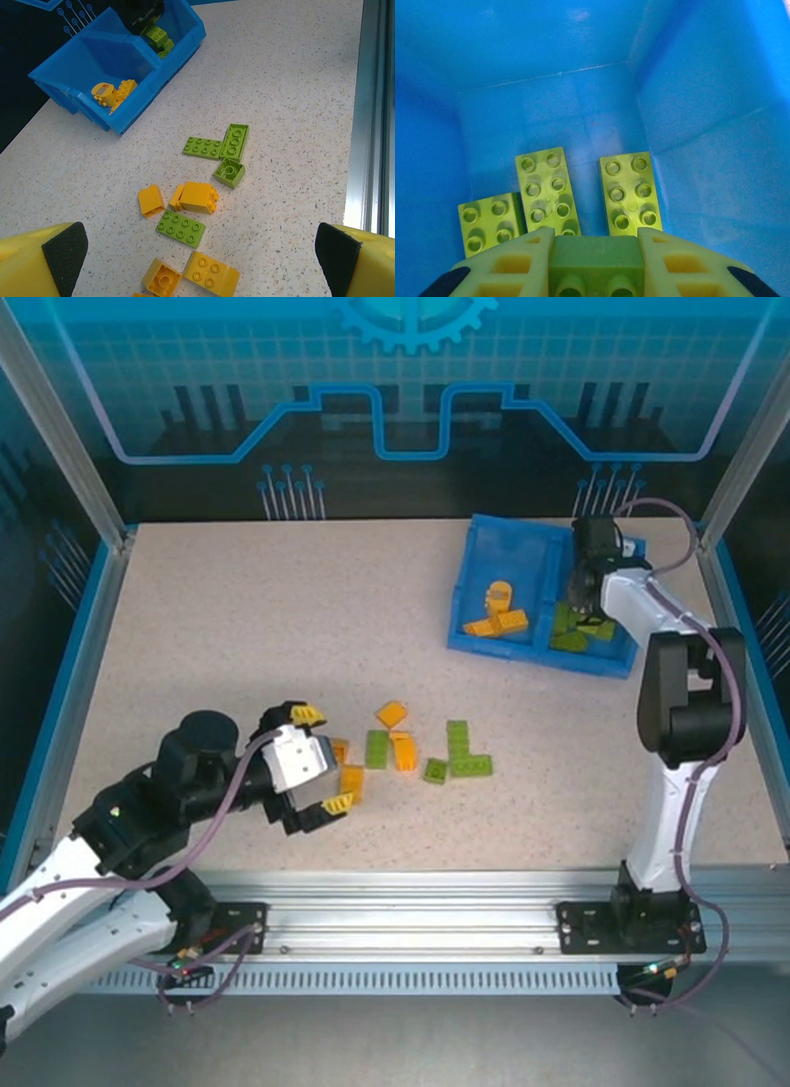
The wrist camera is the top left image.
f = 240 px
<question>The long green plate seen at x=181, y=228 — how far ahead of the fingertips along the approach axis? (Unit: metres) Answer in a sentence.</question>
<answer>Measured along the approach axis, the fingertips are short of the long green plate seen at x=181, y=228 by 0.17 m.</answer>
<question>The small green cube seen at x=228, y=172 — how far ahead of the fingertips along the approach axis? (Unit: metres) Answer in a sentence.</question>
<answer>Measured along the approach axis, the fingertips are short of the small green cube seen at x=228, y=172 by 0.23 m.</answer>
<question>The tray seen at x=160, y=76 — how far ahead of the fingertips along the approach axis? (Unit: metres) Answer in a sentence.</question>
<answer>Measured along the approach axis, the fingertips are short of the tray seen at x=160, y=76 by 0.42 m.</answer>
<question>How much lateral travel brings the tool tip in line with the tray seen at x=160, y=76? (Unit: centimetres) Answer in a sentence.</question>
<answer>Measured sideways from the fingers, the position of the tray seen at x=160, y=76 is 8 cm to the left.</answer>
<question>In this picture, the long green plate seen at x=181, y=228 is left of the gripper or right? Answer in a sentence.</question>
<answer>In this image, the long green plate seen at x=181, y=228 sits on the gripper's left.</answer>
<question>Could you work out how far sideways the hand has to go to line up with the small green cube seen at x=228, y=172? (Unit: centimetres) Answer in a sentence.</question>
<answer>The off-center distance of the small green cube seen at x=228, y=172 from the gripper centerline is 4 cm to the right.</answer>
